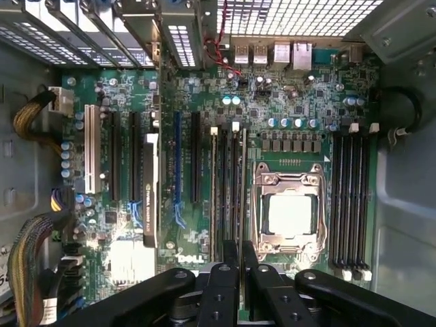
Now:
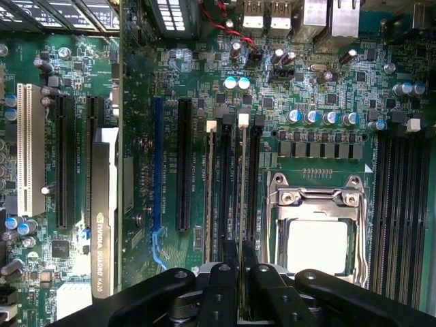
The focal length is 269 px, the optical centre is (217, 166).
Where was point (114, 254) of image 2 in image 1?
[156, 209]
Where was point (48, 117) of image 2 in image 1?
[102, 126]
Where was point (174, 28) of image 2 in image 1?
[187, 64]
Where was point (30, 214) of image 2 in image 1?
[93, 192]
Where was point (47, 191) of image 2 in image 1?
[104, 176]
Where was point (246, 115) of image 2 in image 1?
[238, 123]
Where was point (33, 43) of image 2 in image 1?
[92, 76]
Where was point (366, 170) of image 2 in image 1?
[325, 160]
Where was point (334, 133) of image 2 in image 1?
[301, 134]
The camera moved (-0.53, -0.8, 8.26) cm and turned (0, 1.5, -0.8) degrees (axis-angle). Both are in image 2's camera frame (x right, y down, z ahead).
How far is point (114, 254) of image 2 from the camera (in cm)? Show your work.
Match in image 1: (156, 209)
Lens distortion: small
Without the rotation = (156, 209) rotated by (0, -1.5, 0.8) degrees = (148, 208)
Shift in y = 208 − 254 = -46 px
Pixels from centre = 208 − 166 = 42 px
Depth = (focal length × move down − pixels from centre × move ahead) / shift = (269 × (-0.8) − 42 × 8.26) / (-46) = (-215.2 − 346.92) / (-46) = -562.12 / (-46) = 12.2 cm
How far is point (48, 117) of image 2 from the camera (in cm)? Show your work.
Match in image 1: (102, 126)
Lens distortion: small
Without the rotation = (102, 126) rotated by (0, -1.5, 0.8) degrees = (94, 124)
Shift in x = 94 − 48 = 46 px
Pixels from centre = 94 − 217 = -123 px
Depth = (focal length × move right − pixels from centre × move ahead) / shift = (269 × (-0.53) − (-123) × 8.26) / 46 = (-142.57 − (-1015.98)) / 46 = 873.41 / 46 = 19.0 cm
